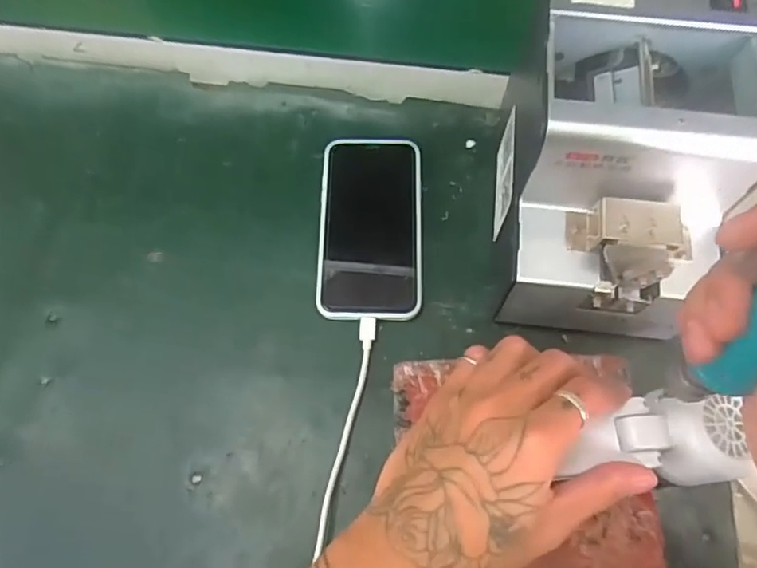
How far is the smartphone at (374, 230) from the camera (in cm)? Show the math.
Edges: (369, 139), (369, 317)
Actual size parallel to the image plane ≈ 13.2 cm
Size in pixels = 317 − 139 = 178 px
Focal length ≈ 590 px
Distance = focal length × actual size ÷ size in pixels = 590 × 13.2 ÷ 178 = 43.8 cm
